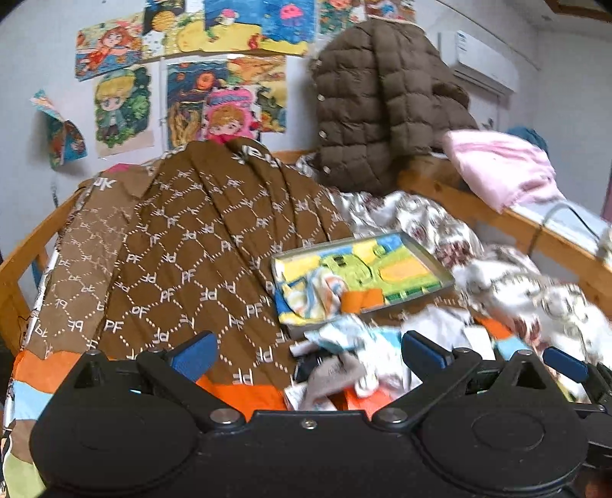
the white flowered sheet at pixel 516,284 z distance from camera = 472 mm
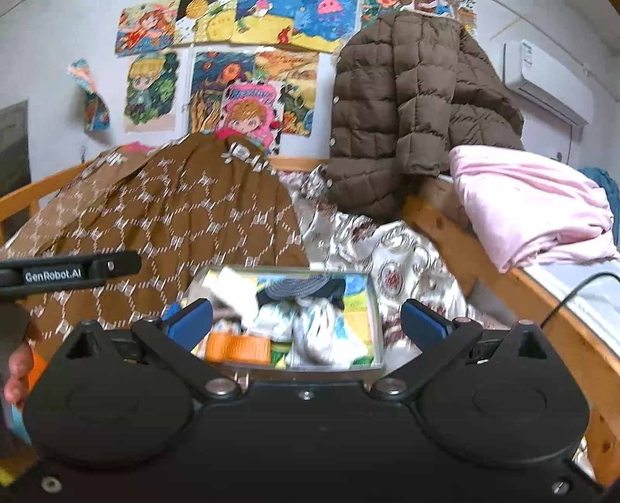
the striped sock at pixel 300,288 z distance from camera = 454 mm
